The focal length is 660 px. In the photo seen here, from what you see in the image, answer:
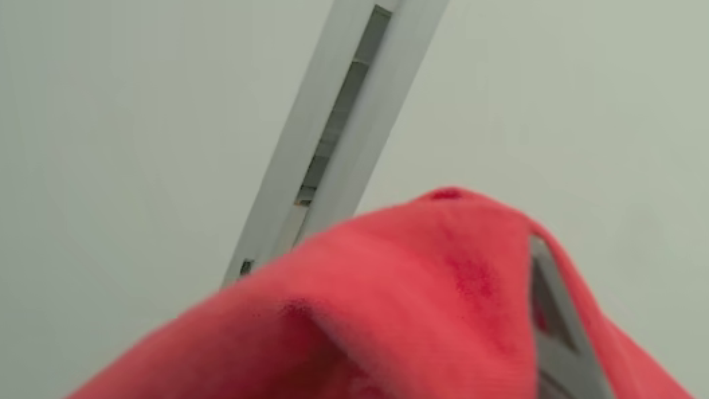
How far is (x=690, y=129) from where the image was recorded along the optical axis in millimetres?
681

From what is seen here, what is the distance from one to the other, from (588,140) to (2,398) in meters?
0.574

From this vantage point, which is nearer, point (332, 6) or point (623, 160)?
point (332, 6)

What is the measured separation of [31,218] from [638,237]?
0.591 metres

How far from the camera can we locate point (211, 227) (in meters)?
0.589

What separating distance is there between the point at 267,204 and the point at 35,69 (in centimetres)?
19.9

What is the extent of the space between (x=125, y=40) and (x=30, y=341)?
0.256 metres

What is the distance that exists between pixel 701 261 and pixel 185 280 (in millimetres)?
589

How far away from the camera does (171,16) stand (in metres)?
0.521

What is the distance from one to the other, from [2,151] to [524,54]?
42.9 centimetres

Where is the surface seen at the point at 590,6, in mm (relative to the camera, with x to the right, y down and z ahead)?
(224, -185, 598)

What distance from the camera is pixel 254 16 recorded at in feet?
1.757

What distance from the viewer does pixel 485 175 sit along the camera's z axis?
2.082 ft

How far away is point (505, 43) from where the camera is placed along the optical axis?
59.1 cm

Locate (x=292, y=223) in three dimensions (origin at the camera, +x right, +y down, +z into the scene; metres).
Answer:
(-0.053, 0.022, 0.608)

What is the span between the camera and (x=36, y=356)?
58.7cm

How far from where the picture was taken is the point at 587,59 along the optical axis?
618 millimetres

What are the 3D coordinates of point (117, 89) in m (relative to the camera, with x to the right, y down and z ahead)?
(-0.174, -0.082, 0.531)

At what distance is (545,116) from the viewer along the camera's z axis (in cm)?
63.0
